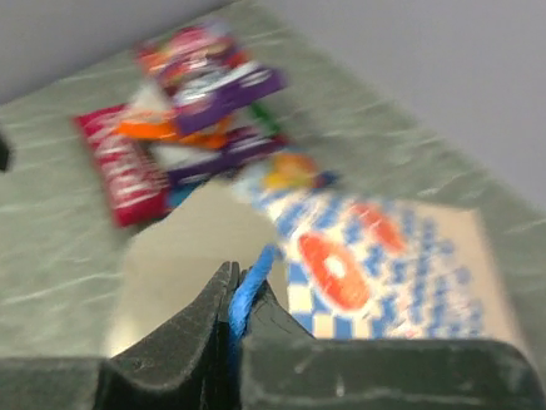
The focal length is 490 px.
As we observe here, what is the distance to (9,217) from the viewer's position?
23.84 inches

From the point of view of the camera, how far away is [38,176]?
2.117ft

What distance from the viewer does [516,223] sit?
2.052 feet

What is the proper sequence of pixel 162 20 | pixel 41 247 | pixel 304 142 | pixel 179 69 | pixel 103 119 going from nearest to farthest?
pixel 179 69, pixel 41 247, pixel 103 119, pixel 304 142, pixel 162 20

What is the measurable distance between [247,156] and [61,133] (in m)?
0.30

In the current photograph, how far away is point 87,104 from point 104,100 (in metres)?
0.03

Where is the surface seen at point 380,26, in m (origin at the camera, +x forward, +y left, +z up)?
(0.704, -0.151, 0.252)

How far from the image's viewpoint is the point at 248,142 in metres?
0.57

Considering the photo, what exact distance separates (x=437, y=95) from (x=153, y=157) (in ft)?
1.29

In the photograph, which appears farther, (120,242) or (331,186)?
(331,186)

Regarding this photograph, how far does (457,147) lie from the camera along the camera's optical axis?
69.9 cm

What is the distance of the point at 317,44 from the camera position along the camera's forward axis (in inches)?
32.43

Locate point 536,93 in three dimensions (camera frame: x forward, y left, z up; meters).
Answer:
(0.572, -0.303, 0.128)

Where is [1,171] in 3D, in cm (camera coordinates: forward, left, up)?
(23.6, 13.3, 1.7)

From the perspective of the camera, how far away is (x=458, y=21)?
603 millimetres

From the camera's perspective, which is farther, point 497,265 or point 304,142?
point 304,142

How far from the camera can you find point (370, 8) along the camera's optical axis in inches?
27.67

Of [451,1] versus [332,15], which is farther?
[332,15]

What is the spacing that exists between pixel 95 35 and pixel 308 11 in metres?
0.34

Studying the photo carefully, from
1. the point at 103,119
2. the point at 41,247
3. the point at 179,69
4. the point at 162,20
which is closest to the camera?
the point at 179,69

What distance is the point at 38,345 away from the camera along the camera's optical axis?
0.51m

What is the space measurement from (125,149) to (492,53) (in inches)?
17.98

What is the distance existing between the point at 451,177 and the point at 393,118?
125 mm
